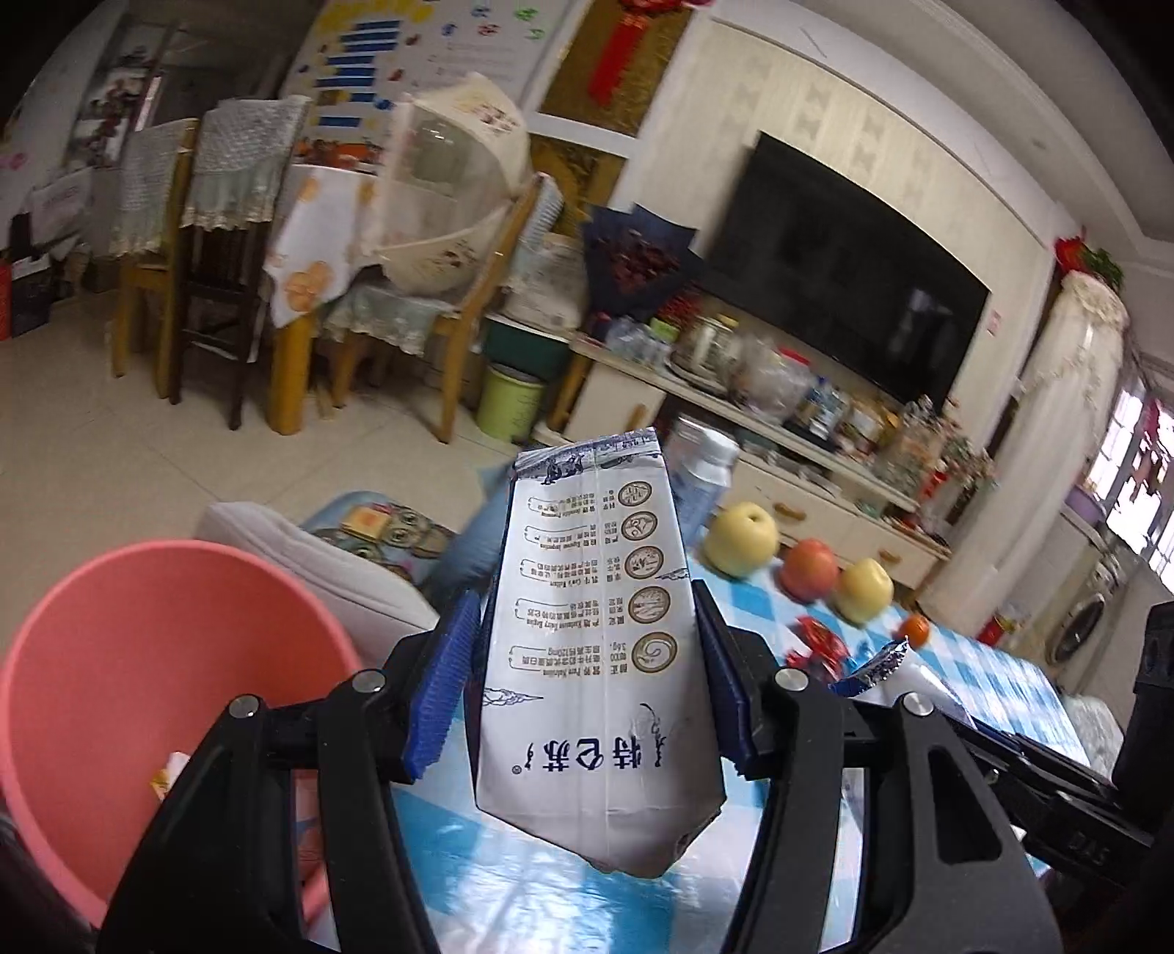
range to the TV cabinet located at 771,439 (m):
1.409
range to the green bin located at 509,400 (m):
1.531
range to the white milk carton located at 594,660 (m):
0.100
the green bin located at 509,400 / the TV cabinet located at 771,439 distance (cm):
90.4
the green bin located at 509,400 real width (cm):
21.5
